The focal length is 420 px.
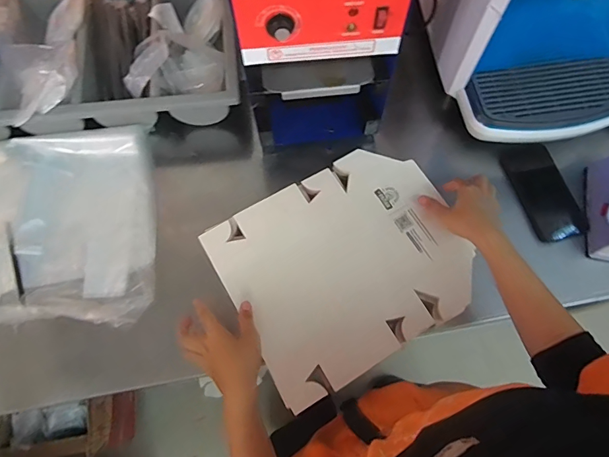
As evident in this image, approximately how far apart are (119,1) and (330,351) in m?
0.665

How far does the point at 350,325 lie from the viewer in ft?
1.934

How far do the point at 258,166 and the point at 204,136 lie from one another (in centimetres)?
11.3

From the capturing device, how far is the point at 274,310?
1.933ft

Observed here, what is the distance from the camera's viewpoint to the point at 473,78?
671 millimetres

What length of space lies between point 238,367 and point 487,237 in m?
0.343

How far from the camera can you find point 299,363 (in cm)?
57.0

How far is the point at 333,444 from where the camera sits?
515 mm

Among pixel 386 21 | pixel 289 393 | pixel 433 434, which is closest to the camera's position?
pixel 433 434

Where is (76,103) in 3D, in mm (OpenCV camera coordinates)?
(-345, -190, 654)

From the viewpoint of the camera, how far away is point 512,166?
756mm

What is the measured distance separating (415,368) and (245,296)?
3.429 ft

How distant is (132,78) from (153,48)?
5.3 cm

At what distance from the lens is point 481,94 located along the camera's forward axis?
26.09 inches

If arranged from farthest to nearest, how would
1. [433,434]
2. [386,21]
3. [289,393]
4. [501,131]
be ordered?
1. [501,131]
2. [289,393]
3. [386,21]
4. [433,434]

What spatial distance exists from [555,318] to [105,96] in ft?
2.424

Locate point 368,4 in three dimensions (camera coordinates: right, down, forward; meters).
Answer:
(0.072, -0.249, 0.468)

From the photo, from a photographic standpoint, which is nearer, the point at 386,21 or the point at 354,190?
the point at 386,21

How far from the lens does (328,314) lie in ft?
1.948

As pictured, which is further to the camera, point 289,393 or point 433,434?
point 289,393

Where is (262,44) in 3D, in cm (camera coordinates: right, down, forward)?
(-5.0, -21.8, 50.3)

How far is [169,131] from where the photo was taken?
74.6 cm

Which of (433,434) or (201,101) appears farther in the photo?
(201,101)
